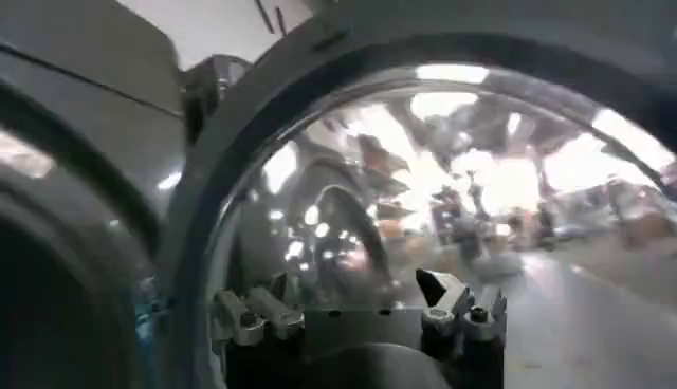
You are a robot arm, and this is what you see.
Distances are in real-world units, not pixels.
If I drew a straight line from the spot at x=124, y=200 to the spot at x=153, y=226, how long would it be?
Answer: About 4.2 cm.
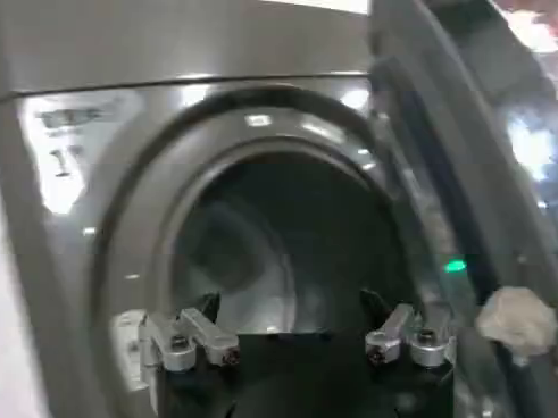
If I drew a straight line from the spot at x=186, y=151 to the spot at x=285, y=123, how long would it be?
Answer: About 16.2 cm.
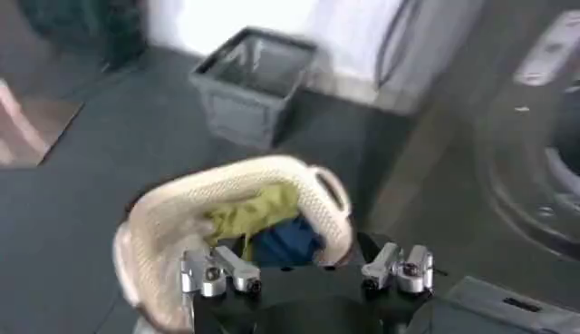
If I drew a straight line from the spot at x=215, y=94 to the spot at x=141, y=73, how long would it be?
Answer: About 52.6 cm.
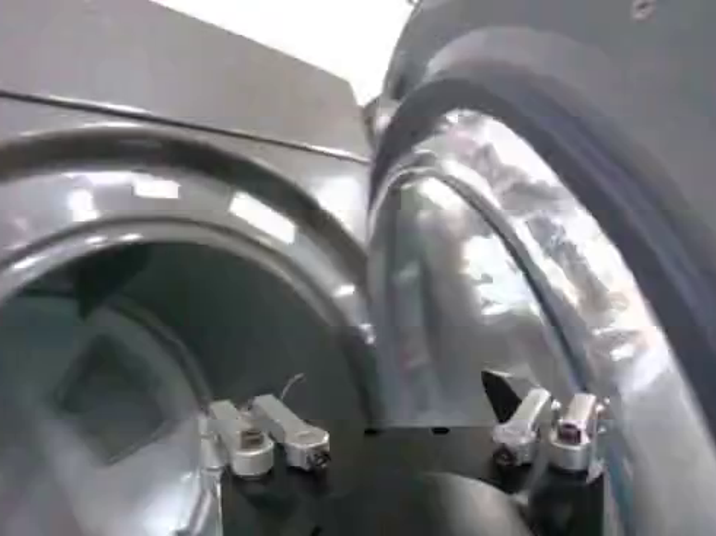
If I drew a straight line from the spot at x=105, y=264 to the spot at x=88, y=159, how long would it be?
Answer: About 8.7 cm.
